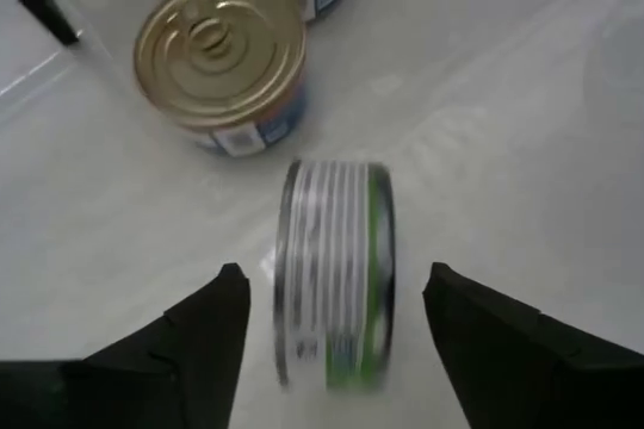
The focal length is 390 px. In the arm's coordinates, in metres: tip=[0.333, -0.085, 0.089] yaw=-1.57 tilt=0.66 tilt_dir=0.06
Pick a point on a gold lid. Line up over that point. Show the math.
Gold lid: at (218, 47)
Spot straight below the gripper: (329, 311)
Error right in the picture ≈ -0.053 m
Error up in the picture ≈ 0.122 m
Picture right, in the arm's axes = (cos(yaw), sin(yaw)) = (cos(-1.57), sin(-1.57)) = (0.001, -1.000)
Picture up, in the arm's axes = (-sin(yaw), cos(yaw)) = (1.000, 0.001)
Move = error right × picture right + error up × picture up = -0.053 × (0.001, -1.000) + 0.122 × (1.000, 0.001) = (0.122, 0.053) m
Target = tip + move = (0.333, -0.085) + (0.122, 0.053) = (0.455, -0.032) m
Distance to move = √(0.122² + 0.053²) = 0.133 m
Lined up before the move (within 0.02 m)? 0.133 ≥ 0.02, so no
